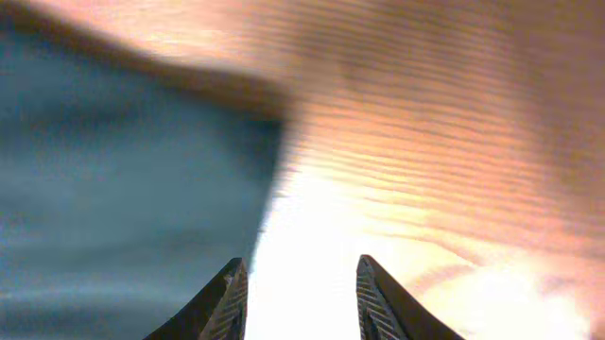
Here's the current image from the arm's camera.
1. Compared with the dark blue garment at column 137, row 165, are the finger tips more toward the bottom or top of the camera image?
bottom
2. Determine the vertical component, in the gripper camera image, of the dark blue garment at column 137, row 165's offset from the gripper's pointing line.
up by 0.7 cm
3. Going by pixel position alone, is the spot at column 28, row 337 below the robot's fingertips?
yes
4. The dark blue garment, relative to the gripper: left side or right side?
left
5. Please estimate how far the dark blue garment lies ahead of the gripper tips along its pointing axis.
7.2 cm
